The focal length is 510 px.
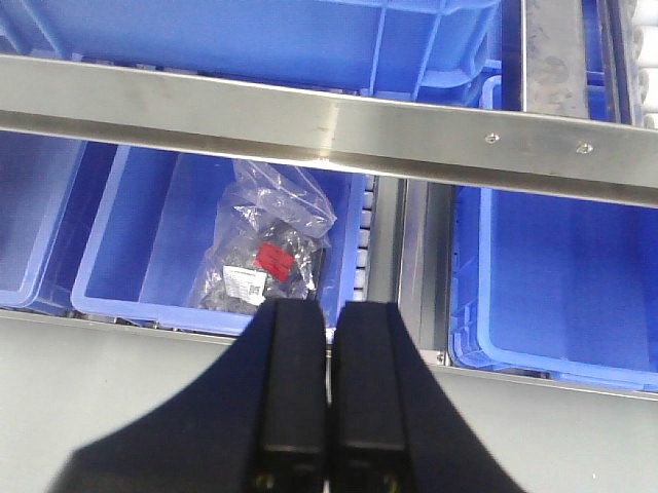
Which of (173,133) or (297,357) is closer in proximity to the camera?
(297,357)

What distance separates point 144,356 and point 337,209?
0.466 m

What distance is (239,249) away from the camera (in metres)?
0.783

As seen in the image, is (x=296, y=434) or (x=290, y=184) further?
(x=290, y=184)

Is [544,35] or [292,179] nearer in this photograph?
[544,35]

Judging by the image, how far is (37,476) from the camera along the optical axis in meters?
0.891

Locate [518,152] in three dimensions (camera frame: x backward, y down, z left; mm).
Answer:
(-331, -47, -131)

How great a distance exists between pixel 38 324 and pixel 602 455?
1049mm

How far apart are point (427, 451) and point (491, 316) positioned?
2.568 ft

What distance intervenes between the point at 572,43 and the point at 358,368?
298 mm

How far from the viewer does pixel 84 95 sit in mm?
361

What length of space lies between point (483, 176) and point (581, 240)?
56.9 cm

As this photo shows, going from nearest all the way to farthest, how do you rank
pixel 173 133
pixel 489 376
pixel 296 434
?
pixel 296 434
pixel 173 133
pixel 489 376

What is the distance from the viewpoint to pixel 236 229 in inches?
30.98

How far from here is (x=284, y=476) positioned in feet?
0.251

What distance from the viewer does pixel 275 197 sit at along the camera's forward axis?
774 mm

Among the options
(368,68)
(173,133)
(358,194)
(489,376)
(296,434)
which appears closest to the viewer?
(296,434)

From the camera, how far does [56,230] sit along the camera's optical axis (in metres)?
0.697

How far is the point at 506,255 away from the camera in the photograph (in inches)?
33.04

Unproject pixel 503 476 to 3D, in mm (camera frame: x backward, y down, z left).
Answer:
(-69, 34, -25)

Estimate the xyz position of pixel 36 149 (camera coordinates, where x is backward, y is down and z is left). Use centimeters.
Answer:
(-87.0, -12.7, 47.8)

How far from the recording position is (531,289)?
0.823 meters

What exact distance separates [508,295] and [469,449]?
80.5 cm
